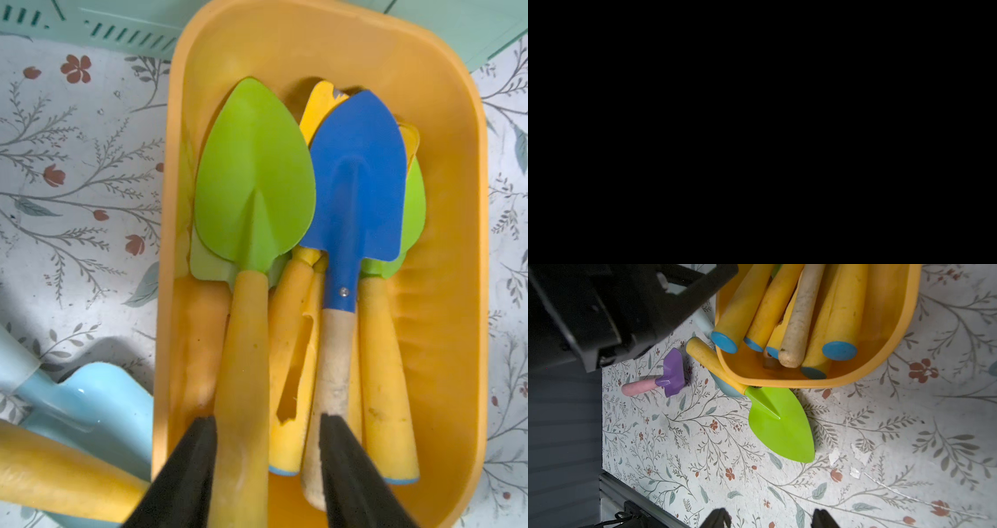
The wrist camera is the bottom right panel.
**Left/right offset of the loose green shovel @ (x=780, y=429) with respect to the end effector?**
Right 1.0 centimeters

**Checking: how far is the loose green shovel @ (x=780, y=429) from my camera right now?**
22.5 centimeters

